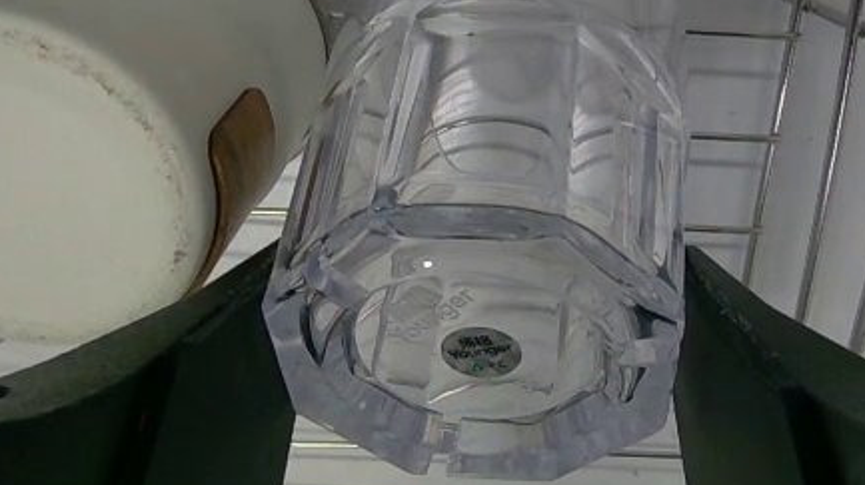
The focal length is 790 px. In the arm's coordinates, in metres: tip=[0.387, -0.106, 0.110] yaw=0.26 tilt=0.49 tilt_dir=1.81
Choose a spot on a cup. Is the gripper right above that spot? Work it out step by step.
Cup: at (474, 300)
Going straight down, the gripper lands at: (491, 257)
Offset right in the image ≈ -0.001 m
Offset up in the image ≈ 0.013 m, ignoring height (the point only appears below the landing spot because of the viewpoint)
Image right, in the arm's axes = (cos(yaw), sin(yaw)) = (cos(0.26), sin(0.26)) = (0.966, 0.257)
Image up, in the arm's axes = (-sin(yaw), cos(yaw)) = (-0.257, 0.966)
Move = offset right × image right + offset up × image up = -0.001 × (0.966, 0.257) + 0.013 × (-0.257, 0.966) = (-0.004, 0.012) m
New position = tip + move = (0.387, -0.106) + (-0.004, 0.012) = (0.383, -0.094) m
Distance to move = √((-0.004)² + 0.012²) = 0.013 m
Lined up (within 0.02 m)? 0.013 < 0.02, so yes
